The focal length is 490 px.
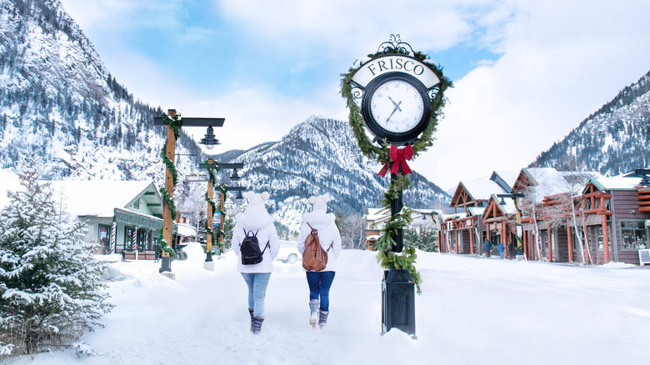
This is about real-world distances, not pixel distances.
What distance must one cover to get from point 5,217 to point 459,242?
52.7 m

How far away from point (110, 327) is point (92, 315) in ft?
1.22

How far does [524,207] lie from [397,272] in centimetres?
2979

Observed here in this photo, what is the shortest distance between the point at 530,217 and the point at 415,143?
29.9 meters

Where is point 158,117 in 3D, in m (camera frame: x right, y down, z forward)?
(-5.37, -2.09, 15.76)

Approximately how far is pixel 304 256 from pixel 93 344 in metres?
2.91

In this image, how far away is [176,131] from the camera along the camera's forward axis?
1532 cm

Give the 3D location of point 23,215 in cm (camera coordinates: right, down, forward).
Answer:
(-328, 36, 531)

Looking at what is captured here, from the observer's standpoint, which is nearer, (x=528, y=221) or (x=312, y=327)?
(x=312, y=327)

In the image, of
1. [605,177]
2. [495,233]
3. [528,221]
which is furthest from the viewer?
[495,233]

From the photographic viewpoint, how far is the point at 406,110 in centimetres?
690

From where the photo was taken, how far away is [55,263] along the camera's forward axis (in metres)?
5.32

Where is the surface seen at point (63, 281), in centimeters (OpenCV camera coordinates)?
(-280, 106, 523)

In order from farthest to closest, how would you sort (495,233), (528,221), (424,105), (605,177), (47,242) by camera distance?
1. (495,233)
2. (528,221)
3. (605,177)
4. (424,105)
5. (47,242)

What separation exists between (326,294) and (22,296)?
3.84m

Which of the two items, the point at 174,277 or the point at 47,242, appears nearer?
the point at 47,242

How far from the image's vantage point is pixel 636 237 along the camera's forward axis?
2480cm

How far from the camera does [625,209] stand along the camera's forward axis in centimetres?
2464

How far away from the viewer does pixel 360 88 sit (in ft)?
22.8

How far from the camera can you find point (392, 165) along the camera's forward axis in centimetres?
664

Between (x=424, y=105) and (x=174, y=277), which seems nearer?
(x=424, y=105)

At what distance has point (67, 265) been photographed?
5.43 meters

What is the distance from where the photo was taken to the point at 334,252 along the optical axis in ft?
23.4
